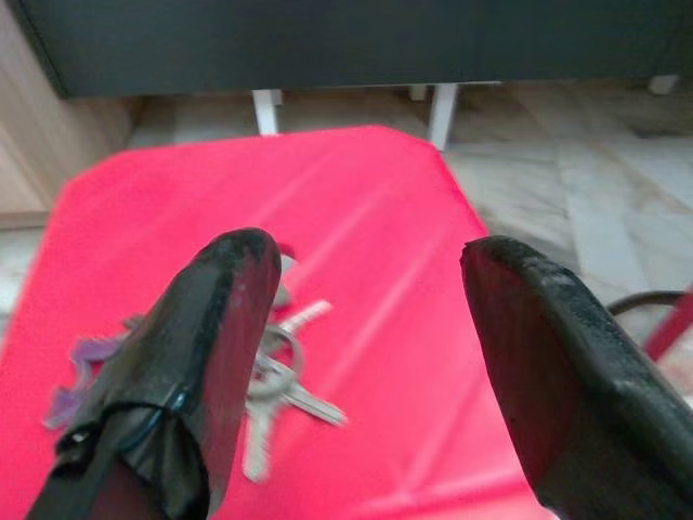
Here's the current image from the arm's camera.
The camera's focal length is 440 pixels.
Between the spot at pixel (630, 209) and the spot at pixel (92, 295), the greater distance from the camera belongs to the spot at pixel (630, 209).
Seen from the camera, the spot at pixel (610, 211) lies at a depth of 92.4 centimetres.
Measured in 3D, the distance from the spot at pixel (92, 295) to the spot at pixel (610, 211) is 99.3 centimetres.
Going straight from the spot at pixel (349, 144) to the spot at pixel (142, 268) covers 16.3 centimetres.
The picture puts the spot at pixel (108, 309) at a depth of 21.1 centimetres.
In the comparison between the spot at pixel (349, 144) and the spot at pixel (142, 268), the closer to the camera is the spot at pixel (142, 268).
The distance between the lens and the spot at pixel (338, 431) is 17.0 centimetres.
